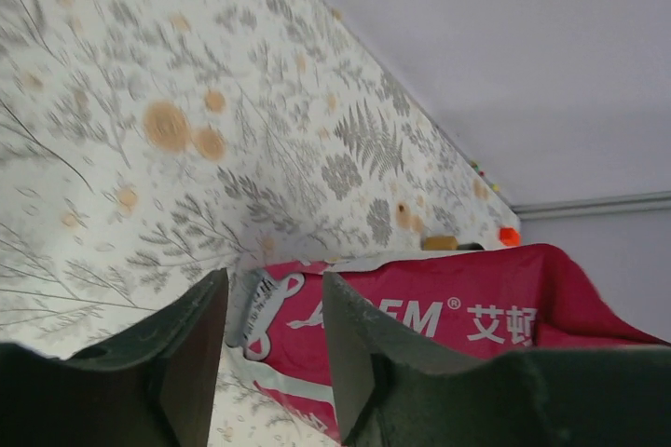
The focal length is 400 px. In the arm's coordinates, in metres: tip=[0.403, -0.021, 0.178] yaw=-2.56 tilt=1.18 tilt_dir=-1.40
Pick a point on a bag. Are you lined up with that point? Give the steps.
Bag: at (495, 302)
Where the gripper would land if lowered vertically: (99, 280)
Gap right in the image ≈ 0.146 m
Gap up in the image ≈ -0.012 m
Image right, in the arm's axes = (cos(yaw), sin(yaw)) = (cos(-2.56), sin(-2.56)) = (-0.836, -0.549)
Image up, in the arm's axes = (-sin(yaw), cos(yaw)) = (0.549, -0.836)
Move = gap right × image right + gap up × image up = 0.146 × (-0.836, -0.549) + (-0.012) × (0.549, -0.836) = (-0.129, -0.070) m
Goal = tip + move = (0.403, -0.021) + (-0.129, -0.070) = (0.274, -0.091) m
Length of the move = √((-0.129)² + (-0.070)²) = 0.147 m
Lined up (within 0.02 m)? 0.147 ≥ 0.02, so no
